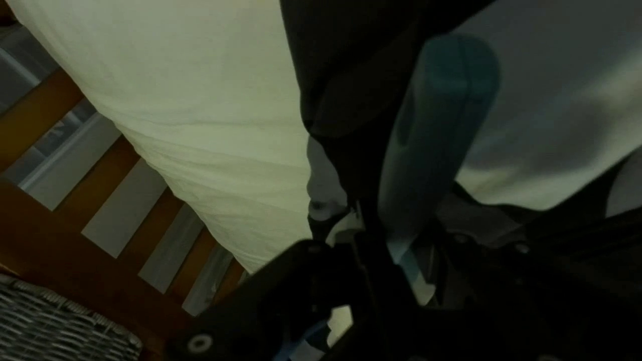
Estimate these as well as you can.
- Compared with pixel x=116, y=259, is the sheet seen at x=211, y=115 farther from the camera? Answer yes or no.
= No.
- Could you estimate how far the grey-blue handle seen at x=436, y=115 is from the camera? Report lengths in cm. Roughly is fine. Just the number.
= 9
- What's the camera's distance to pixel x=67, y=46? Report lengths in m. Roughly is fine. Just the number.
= 0.33
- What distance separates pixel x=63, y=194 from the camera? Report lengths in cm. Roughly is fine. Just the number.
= 42
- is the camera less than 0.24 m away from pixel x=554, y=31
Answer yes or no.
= Yes.
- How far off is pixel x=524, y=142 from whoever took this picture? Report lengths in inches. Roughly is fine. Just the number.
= 6
